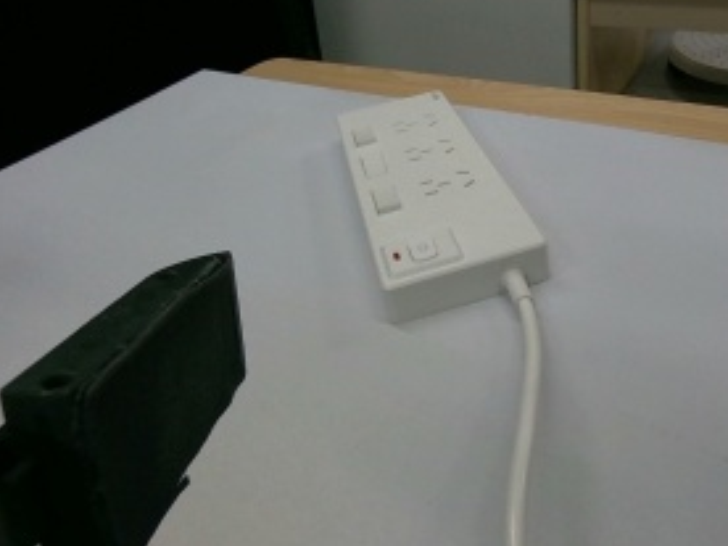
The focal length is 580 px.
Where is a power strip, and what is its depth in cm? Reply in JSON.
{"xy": [455, 233], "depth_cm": 30.2}
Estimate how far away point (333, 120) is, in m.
0.494
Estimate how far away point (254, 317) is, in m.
0.307
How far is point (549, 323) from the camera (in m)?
0.276
